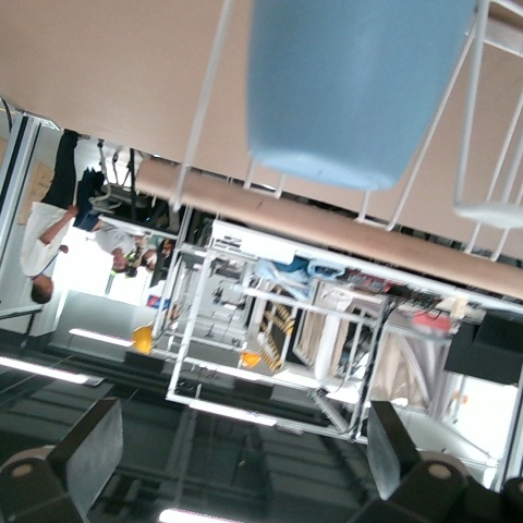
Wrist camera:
**How much must you move, and which ways, to put your fingers on the light-blue cup at (355,87)? Use mm. No need to be exact.**
37 millimetres right, 121 millimetres up and 22 millimetres back, relative to the hand.

**What's the offset between my fingertips and the cup holder at (513,213), per axis of my own frame? Use mm. No need to be exact.**
The cup holder at (513,213) is 92 millimetres right, 82 millimetres up and 16 millimetres back.

